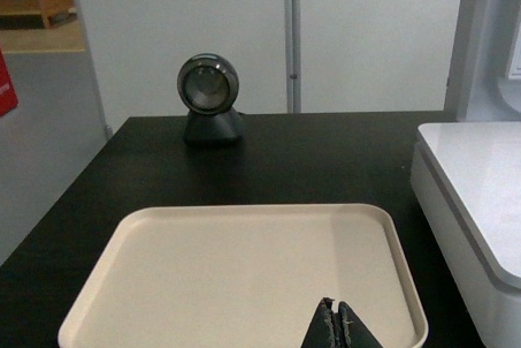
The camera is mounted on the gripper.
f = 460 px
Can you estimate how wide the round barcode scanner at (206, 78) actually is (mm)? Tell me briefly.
The round barcode scanner at (206, 78) is roughly 80 millimeters across.

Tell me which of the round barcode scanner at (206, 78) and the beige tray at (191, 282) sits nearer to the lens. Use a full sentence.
Comparing the round barcode scanner at (206, 78) with the beige tray at (191, 282), the nearer to the camera is the beige tray.

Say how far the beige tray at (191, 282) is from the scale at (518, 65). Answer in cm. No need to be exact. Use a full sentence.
The Euclidean distance from the beige tray at (191, 282) to the scale at (518, 65) measures 45 centimeters.

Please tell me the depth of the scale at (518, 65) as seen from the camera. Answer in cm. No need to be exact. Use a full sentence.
Along the camera's viewing axis, the scale at (518, 65) is 55 centimeters out.

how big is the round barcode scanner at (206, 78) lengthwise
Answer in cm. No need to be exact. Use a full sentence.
The length of the round barcode scanner at (206, 78) is about 13 centimeters.

